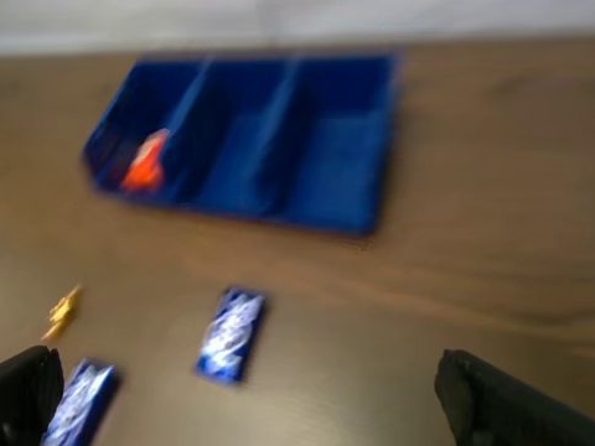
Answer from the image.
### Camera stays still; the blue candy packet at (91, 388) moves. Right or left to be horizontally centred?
right

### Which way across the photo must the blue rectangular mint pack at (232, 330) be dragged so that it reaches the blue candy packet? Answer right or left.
left

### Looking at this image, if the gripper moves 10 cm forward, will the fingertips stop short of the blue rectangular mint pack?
Yes

